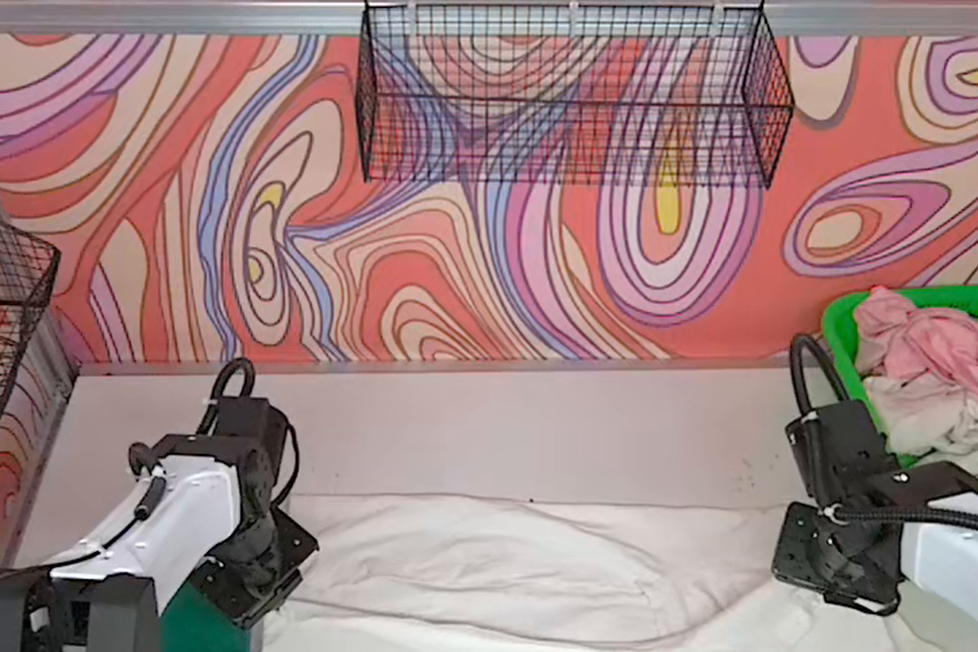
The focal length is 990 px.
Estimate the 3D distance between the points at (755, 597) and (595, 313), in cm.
44.4
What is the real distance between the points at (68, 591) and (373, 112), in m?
0.578
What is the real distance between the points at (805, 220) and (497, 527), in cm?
50.3
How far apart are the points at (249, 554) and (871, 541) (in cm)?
48.3
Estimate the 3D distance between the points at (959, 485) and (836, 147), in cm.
53.2
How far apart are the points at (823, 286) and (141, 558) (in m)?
0.906
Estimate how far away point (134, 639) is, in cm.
51.7
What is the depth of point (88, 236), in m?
1.133
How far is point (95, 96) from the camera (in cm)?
100.4
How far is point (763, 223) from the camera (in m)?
1.146
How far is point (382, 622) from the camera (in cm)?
96.7
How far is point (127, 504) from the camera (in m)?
0.629
